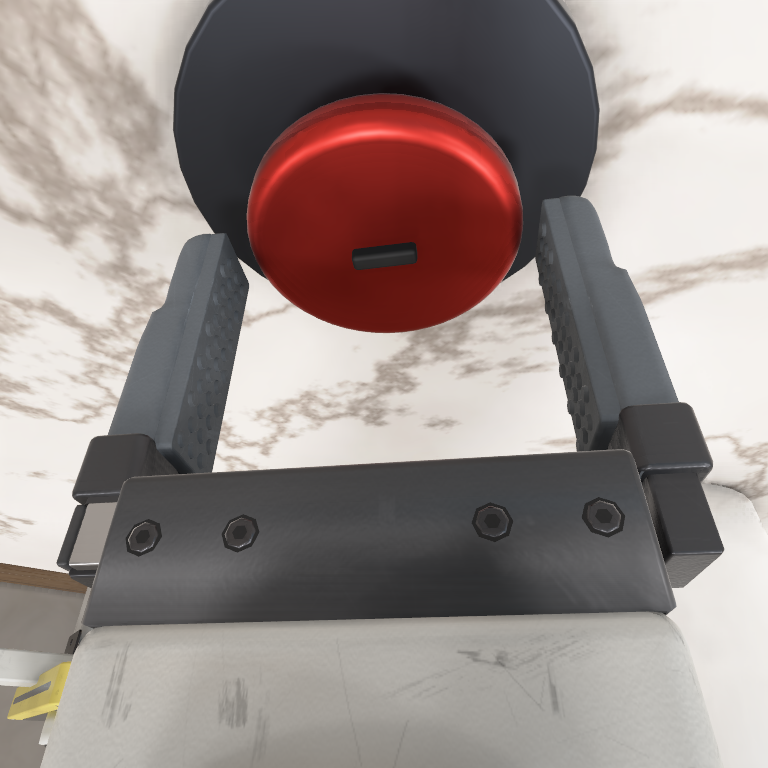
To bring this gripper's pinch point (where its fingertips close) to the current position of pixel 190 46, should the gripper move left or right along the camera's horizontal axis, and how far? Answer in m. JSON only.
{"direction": "left", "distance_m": 0.039}

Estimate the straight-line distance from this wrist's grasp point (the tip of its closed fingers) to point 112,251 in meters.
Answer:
0.10

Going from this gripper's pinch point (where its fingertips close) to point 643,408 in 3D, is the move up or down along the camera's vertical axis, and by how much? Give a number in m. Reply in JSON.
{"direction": "down", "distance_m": 0.036}

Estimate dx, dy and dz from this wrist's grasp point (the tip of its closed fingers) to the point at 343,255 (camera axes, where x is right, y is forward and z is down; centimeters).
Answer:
(-0.9, -0.6, 0.4)

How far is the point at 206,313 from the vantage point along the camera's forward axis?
109mm

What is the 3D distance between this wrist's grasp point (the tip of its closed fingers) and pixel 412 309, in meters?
0.02

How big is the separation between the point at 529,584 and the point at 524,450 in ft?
0.73

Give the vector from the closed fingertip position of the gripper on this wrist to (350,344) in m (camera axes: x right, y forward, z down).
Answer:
(-0.013, 0.081, 0.017)

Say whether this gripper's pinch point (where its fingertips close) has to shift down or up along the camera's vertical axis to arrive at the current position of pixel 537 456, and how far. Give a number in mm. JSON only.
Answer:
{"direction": "down", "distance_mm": 41}

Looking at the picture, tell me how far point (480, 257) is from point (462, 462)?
6.3cm

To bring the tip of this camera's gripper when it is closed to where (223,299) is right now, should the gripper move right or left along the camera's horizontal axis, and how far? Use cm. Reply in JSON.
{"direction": "left", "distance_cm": 3.5}

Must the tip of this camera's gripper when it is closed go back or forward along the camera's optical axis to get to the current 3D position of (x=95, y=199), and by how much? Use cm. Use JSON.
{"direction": "forward", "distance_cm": 2.8}

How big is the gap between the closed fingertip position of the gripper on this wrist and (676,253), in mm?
100

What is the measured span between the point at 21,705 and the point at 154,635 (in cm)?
62.6

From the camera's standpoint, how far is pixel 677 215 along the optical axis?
0.16 meters

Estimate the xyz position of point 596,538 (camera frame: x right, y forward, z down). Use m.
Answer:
(0.025, 0.064, 0.018)

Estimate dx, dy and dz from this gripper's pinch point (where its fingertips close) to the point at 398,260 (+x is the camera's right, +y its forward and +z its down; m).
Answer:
(0.003, -0.009, 0.006)

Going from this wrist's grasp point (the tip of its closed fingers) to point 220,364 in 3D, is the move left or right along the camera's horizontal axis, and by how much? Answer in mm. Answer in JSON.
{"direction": "left", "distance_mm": 34}

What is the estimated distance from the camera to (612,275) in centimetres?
10.0

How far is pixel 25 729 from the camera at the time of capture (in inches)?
147.49
